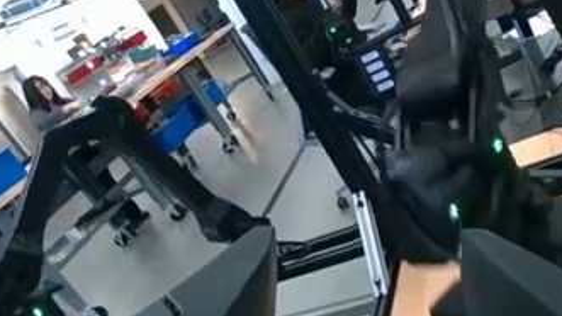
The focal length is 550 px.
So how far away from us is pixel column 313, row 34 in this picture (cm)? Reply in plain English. I'd say 219 centimeters.
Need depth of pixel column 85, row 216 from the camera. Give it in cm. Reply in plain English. It's roughly 433 centimeters from the lens.
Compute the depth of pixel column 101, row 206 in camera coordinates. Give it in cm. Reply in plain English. Roughly 444 centimeters from the viewpoint.
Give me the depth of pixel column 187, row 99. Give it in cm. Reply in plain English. Approximately 510 centimeters.
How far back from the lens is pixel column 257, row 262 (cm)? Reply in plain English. I'd estimate 9 centimeters.
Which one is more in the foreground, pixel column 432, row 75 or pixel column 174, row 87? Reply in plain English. Pixel column 432, row 75 is nearer the lens.
